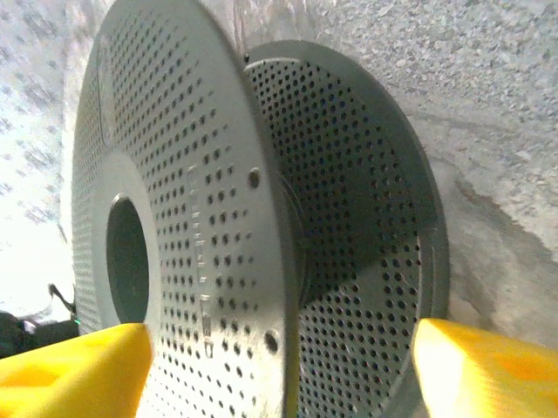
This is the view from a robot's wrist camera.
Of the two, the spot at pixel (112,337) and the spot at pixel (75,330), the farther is the spot at pixel (75,330).
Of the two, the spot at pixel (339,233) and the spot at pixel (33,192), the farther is the spot at pixel (33,192).
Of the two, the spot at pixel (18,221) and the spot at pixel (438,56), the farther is the spot at pixel (18,221).
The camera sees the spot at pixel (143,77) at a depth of four inches.
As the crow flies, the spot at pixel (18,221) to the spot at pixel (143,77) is twenty-eight inches.
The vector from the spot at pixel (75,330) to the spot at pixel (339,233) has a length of nineteen inches.
